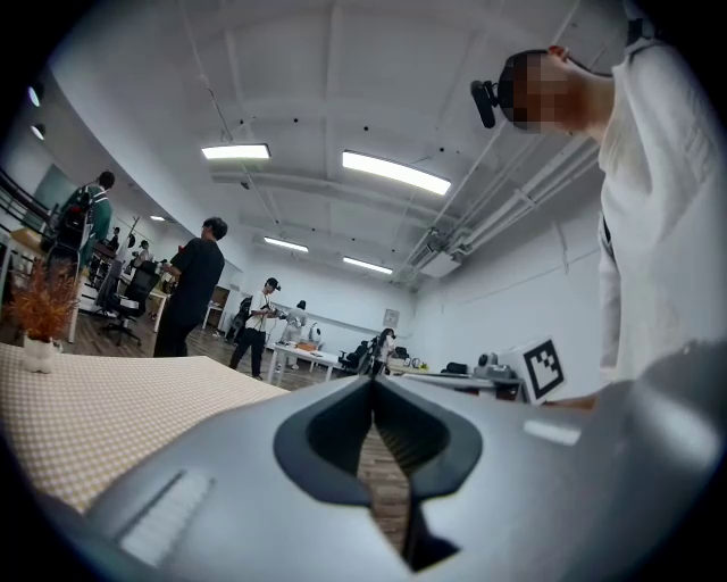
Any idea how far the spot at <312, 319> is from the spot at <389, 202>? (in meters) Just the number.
3.64
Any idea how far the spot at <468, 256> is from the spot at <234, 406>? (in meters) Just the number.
3.77
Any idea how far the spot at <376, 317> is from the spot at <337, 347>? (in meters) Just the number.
1.42
